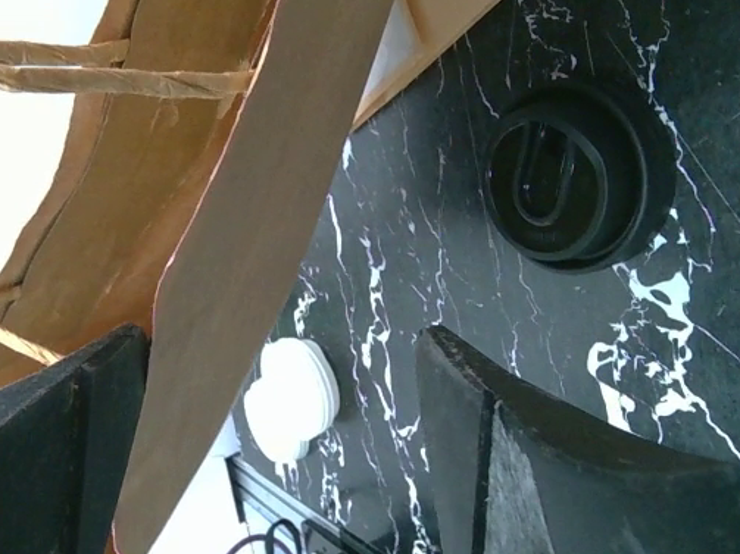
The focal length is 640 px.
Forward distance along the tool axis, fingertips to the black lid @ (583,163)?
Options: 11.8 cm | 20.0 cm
11.8 cm
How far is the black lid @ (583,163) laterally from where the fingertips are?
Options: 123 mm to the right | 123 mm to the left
123 mm to the right
